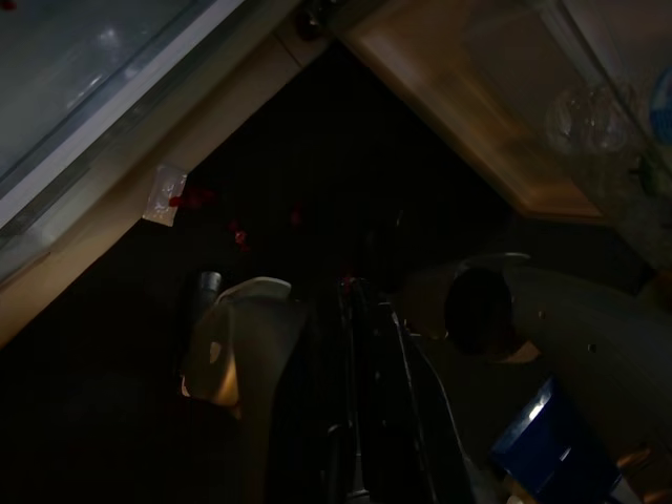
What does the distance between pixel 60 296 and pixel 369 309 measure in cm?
66.7

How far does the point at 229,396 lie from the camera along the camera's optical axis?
0.297m

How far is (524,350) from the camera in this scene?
1.058 feet

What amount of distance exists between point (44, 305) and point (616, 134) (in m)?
0.704

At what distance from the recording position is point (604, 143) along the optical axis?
276mm

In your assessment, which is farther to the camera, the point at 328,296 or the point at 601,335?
the point at 601,335

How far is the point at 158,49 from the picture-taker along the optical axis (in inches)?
8.44

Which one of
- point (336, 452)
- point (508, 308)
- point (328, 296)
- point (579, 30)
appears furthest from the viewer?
point (508, 308)

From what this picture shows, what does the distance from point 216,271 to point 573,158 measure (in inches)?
21.18

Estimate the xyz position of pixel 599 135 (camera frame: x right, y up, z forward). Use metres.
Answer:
(0.167, 0.074, 0.274)

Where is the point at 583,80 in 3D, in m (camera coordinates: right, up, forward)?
(0.144, 0.101, 0.251)

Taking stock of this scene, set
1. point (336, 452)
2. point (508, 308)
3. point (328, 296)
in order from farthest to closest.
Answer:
point (508, 308) > point (328, 296) > point (336, 452)

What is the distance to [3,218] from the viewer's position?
20.1cm

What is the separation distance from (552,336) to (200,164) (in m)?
0.552

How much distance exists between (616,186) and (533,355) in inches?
5.33

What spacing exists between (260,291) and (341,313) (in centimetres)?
38.0

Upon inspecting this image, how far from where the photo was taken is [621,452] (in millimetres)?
216

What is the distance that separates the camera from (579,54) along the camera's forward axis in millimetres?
241

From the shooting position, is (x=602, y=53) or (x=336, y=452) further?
(x=602, y=53)

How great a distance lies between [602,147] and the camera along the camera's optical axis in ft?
0.914

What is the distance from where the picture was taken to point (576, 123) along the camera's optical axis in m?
0.278

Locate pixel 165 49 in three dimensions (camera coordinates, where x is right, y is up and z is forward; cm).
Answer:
(-8.7, 10.0, 21.2)
